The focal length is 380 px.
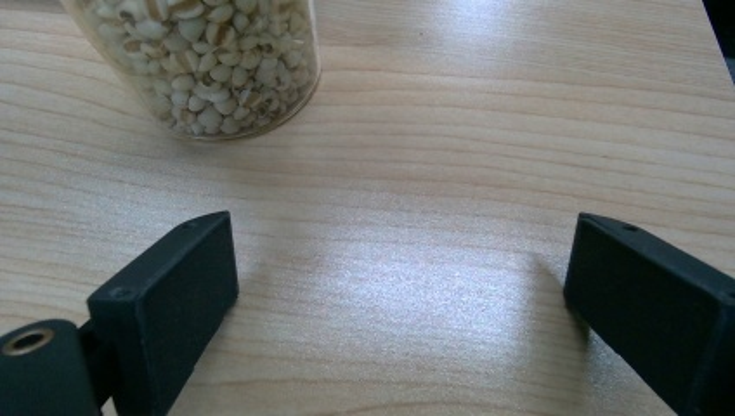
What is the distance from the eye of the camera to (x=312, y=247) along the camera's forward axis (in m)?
0.106

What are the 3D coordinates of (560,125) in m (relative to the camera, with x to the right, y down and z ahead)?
(0.066, -0.028, 0.126)

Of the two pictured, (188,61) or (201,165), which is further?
(201,165)

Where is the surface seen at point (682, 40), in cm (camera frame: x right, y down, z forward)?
(12.3, -6.5, 14.6)

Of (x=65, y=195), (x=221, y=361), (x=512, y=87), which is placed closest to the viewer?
(x=221, y=361)

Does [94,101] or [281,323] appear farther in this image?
[94,101]

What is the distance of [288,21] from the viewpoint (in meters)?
0.102

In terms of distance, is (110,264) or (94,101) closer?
(110,264)

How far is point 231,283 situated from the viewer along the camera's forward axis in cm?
9.0

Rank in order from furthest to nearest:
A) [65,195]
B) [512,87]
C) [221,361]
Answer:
[512,87]
[65,195]
[221,361]

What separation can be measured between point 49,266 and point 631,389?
0.154 metres

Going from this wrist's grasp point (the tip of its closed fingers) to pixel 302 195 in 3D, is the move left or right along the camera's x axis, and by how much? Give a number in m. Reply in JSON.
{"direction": "left", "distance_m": 0.028}

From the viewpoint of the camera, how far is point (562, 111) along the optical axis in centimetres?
12.9

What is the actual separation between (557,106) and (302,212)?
9.5cm

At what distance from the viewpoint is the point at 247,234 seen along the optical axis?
10.8cm

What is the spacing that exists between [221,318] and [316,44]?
0.297ft

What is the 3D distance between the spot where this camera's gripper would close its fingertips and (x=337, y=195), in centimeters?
2.0

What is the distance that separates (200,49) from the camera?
0.306 ft

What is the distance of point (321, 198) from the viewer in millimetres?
113

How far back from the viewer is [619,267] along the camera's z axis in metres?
0.071

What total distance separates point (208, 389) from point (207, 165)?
65 mm

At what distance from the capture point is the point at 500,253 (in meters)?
0.105

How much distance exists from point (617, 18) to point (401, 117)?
0.344ft

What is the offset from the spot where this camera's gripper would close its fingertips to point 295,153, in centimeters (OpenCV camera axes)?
(-3.2, -2.4, 0.9)

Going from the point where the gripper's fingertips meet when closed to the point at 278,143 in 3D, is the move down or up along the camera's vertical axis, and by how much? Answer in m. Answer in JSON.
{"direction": "up", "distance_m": 0.028}

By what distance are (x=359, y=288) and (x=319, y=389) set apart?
0.085ft

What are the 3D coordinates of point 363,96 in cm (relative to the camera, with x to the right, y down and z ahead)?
(-0.1, -3.9, 13.3)
